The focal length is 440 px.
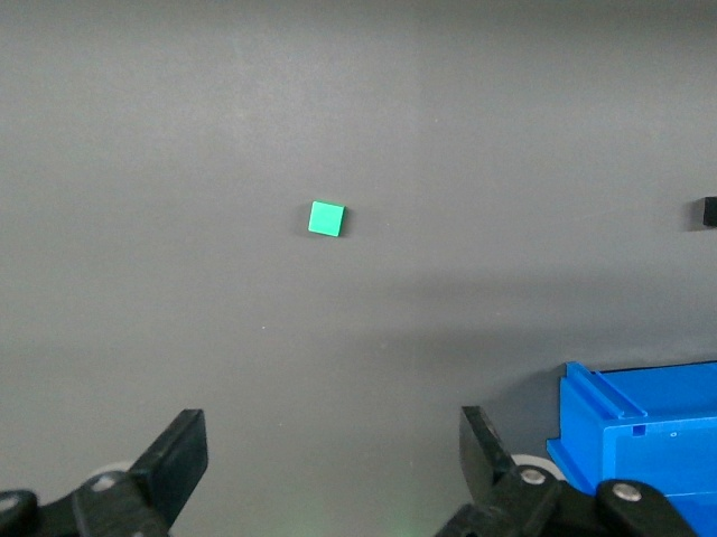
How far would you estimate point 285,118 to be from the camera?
52.0cm

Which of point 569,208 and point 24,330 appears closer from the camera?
point 569,208

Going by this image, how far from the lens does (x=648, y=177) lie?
52.9 centimetres

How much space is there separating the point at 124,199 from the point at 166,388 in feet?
0.850

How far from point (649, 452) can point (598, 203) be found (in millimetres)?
341

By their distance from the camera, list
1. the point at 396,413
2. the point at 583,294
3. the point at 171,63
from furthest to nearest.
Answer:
1. the point at 396,413
2. the point at 583,294
3. the point at 171,63

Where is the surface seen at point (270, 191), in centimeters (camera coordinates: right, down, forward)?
(-11.3, -10.1, 53.9)

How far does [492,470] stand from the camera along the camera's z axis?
114 millimetres

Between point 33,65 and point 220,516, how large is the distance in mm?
646

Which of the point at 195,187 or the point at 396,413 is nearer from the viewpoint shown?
the point at 195,187

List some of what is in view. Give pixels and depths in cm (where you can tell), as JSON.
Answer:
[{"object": "black cube", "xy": [709, 212]}, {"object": "green cube", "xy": [327, 218], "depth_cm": 52.6}]

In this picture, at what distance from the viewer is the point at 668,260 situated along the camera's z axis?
550 mm

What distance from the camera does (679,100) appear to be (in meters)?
0.510

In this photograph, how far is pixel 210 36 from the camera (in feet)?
1.647

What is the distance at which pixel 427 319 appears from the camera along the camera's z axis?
1.870ft

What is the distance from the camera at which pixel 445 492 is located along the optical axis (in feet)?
2.045

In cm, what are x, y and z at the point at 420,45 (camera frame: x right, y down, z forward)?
(6.8, -26.5, 50.1)

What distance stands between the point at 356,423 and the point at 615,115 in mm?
512
